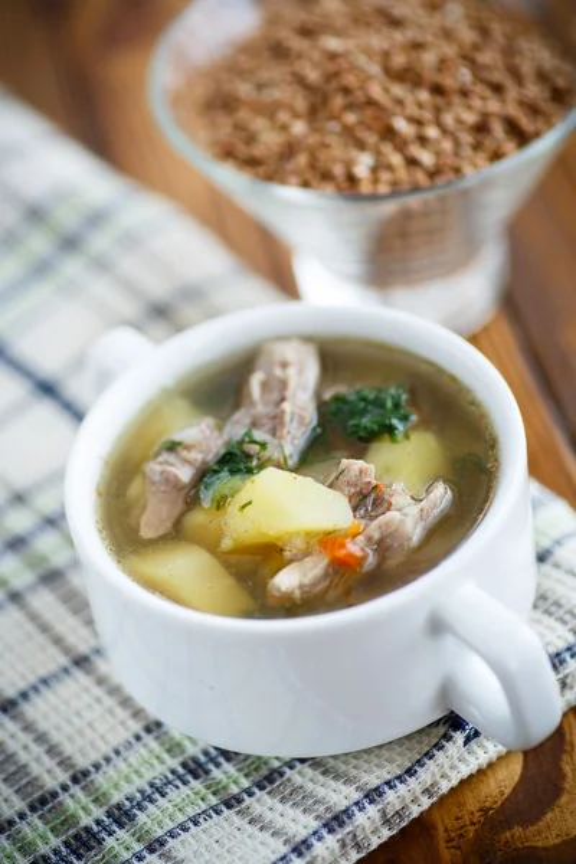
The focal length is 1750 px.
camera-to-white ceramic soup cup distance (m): 0.419
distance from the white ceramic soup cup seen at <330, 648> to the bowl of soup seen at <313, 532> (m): 0.035
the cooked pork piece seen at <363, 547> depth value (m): 0.439
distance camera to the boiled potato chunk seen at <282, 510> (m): 0.443
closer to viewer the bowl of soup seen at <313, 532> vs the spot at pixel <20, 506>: bowl of soup seen at <313, 532>
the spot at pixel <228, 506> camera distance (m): 0.458
